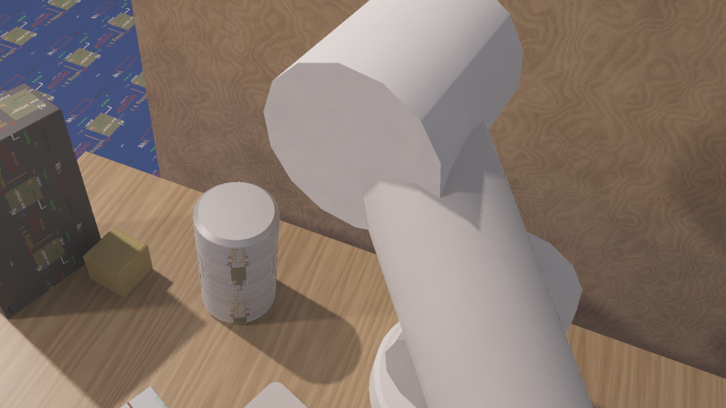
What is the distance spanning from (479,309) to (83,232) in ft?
1.280

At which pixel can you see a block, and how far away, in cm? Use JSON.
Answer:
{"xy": [118, 261], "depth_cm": 52.8}

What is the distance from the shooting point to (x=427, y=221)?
0.298 meters

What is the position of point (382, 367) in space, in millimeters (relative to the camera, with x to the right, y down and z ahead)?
(16, 134, 500)

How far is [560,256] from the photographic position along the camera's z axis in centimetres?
43.6

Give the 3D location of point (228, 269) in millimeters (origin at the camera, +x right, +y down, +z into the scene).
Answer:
(-104, 51, 479)

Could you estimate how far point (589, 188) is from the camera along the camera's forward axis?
25.24 inches

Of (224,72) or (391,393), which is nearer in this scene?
(391,393)

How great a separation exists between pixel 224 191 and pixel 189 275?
0.127 meters

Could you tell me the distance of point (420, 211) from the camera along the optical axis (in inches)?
11.81

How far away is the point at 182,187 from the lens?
0.640 metres

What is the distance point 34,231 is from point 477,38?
0.380m

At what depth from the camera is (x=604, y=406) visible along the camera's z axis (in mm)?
543

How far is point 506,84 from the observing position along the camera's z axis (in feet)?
1.129

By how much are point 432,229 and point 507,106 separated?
1.120 feet

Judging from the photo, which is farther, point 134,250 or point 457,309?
point 134,250

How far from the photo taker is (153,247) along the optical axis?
1.926 ft

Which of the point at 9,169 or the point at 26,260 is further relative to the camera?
the point at 26,260

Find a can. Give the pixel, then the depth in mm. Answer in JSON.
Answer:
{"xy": [237, 250], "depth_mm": 460}
